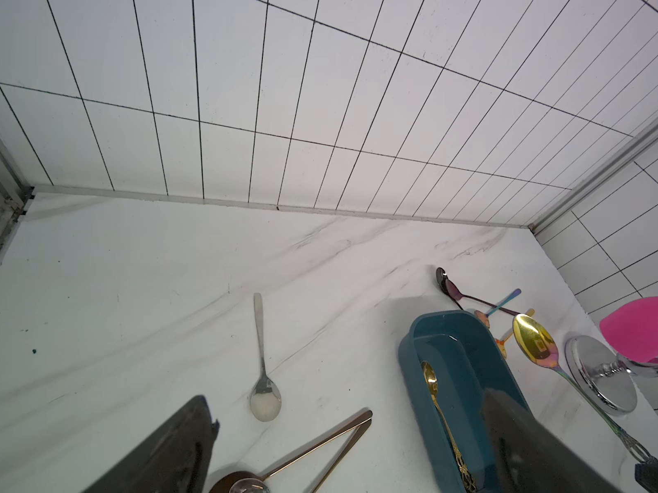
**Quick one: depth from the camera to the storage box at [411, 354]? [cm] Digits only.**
39.3

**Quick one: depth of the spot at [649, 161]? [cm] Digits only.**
59.3

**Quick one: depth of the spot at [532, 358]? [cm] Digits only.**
53.4

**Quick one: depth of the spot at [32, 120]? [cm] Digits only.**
37.3

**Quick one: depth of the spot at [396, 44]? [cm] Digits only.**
38.5

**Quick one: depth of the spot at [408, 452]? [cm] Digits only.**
37.3

